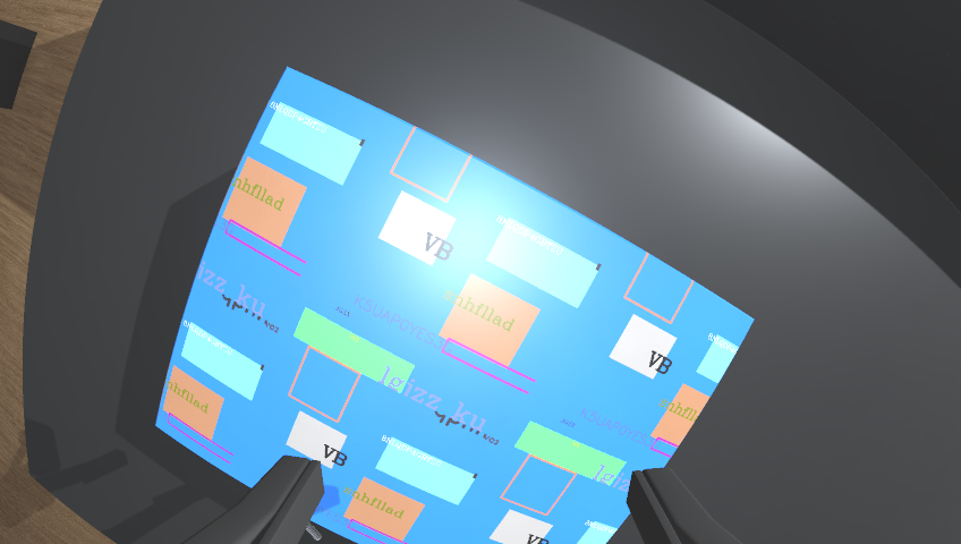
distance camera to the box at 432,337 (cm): 17
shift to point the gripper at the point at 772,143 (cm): 18 right, then 10 up
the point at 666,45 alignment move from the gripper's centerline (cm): 11 right, then 16 up
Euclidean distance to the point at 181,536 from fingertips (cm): 35
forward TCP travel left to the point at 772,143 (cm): 17
